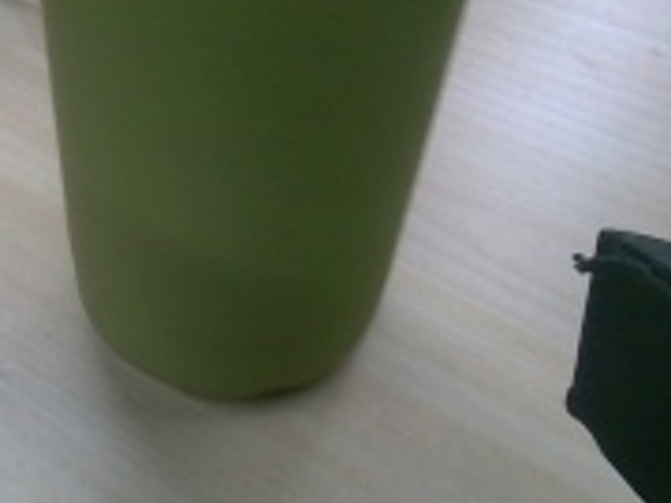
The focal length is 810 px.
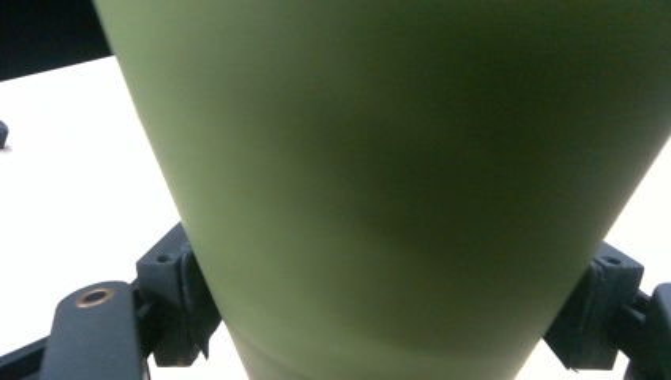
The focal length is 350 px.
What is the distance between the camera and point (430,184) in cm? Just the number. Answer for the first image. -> 23.6
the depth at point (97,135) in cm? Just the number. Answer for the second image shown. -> 31.9
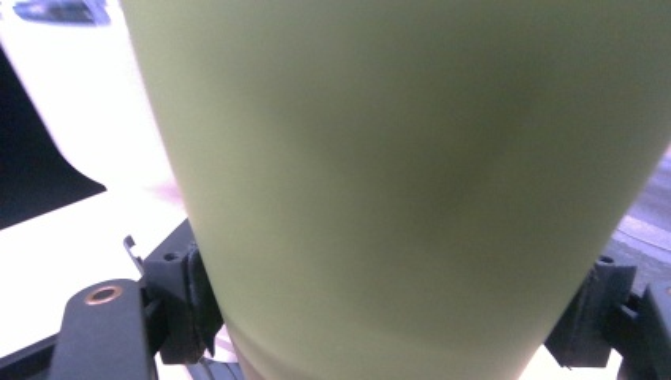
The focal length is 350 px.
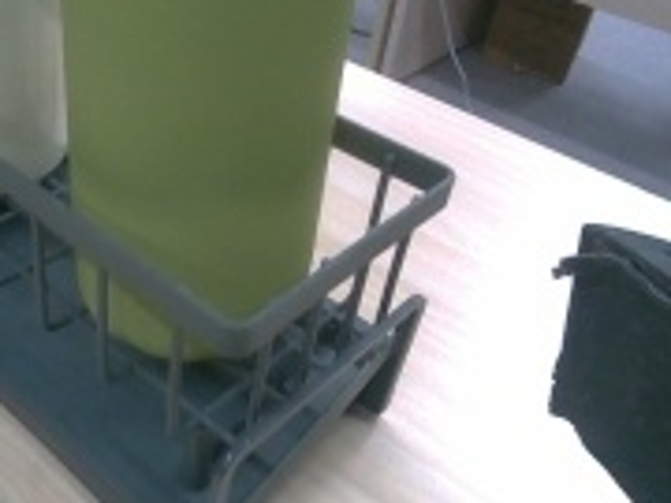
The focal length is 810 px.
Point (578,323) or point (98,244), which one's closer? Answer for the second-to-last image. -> point (578,323)
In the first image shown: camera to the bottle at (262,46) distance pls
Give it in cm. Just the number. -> 11.5
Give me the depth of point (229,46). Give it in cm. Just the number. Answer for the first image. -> 11.5
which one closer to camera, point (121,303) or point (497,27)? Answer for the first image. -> point (121,303)
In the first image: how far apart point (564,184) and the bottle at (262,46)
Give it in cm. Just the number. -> 14.9
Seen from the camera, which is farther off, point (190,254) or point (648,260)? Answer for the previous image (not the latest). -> point (648,260)
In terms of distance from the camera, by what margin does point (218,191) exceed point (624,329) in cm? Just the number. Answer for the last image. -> 9.5
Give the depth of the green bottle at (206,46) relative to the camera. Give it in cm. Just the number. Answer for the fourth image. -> 16.5
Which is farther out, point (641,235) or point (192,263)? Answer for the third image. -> point (641,235)
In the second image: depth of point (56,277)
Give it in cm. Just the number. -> 18.7
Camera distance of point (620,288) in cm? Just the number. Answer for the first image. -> 9.5
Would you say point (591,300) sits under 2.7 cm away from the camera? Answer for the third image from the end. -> no
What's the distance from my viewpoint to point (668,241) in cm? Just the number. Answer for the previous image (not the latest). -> 134.5
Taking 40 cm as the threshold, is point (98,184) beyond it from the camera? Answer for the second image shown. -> no
